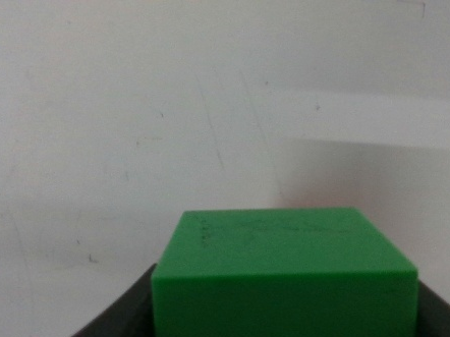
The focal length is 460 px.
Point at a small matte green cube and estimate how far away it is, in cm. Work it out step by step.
Location: (285, 283)
Endpoints: (152, 287), (416, 287)
Apparent size = 416 − 152 = 264 px
True size ≈ 5.7 cm
Depth = focal length × true size / apparent size = 460 × 5.7 / 264 = 9.9 cm
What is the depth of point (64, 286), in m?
0.248
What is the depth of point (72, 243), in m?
0.245
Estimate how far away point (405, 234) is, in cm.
23.6
